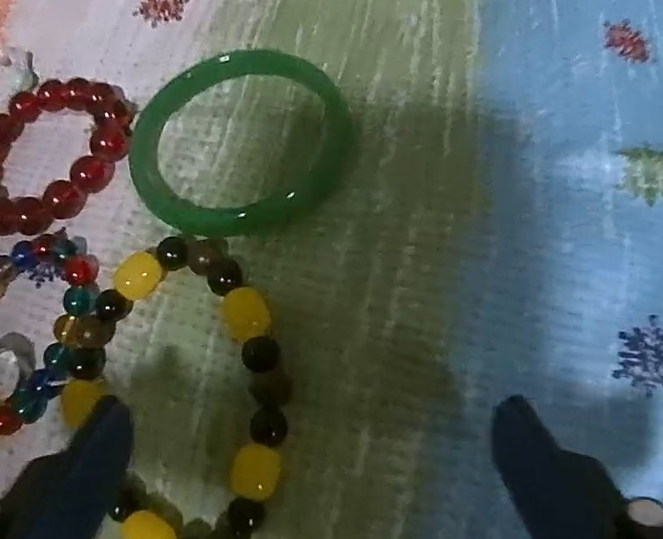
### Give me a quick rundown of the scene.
Several pieces of jewelry sit on the left side of a cloth with white, green and blue areas and small snowflake-like prints. There's a smooth green bangle, a red beaded bracelet, a multicolored beaded one, and one with yellow and dark beads. Two dark gripper fingers show at the bottom, and the right side of the cloth is clear of jewelry.

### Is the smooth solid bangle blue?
No, it's green.

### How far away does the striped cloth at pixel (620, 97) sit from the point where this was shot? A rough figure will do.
16cm

